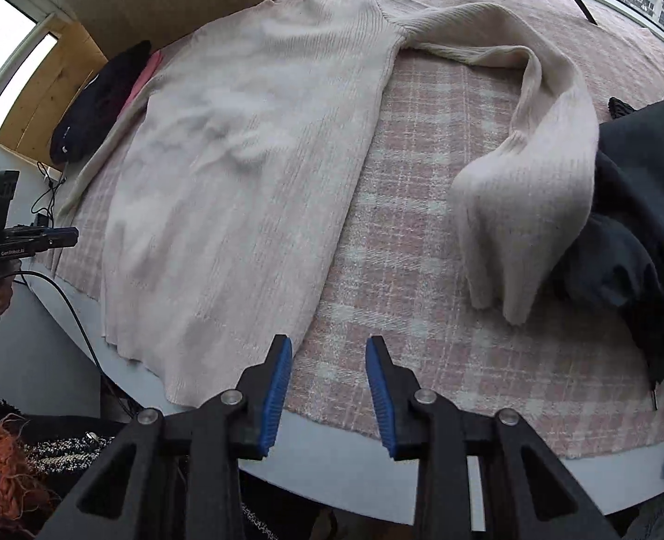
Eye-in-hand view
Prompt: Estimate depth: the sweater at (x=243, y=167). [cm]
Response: around 22.2 centimeters

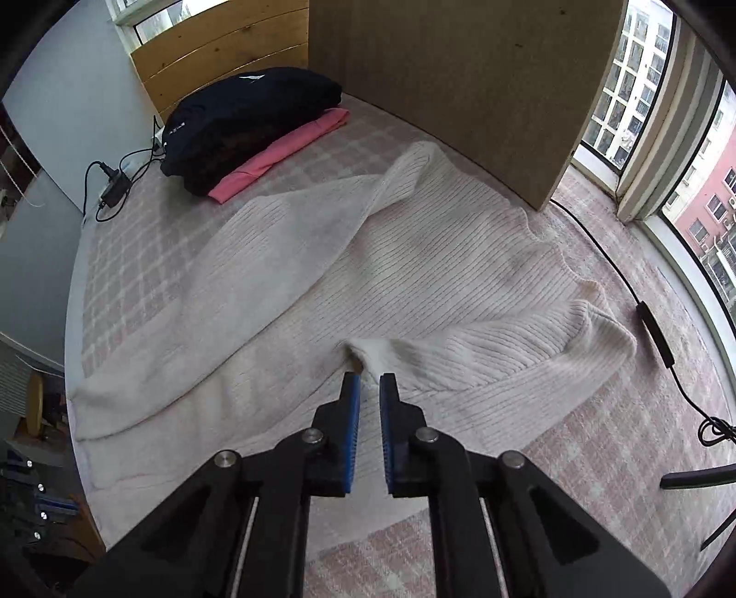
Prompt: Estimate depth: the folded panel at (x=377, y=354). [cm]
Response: around 16.5 centimeters

